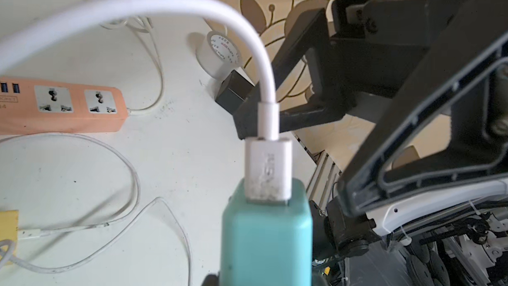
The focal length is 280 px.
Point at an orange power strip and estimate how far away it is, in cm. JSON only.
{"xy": [12, 106], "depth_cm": 28.3}
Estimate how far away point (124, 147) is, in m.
0.38
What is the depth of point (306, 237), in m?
0.09
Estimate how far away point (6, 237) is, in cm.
23.5
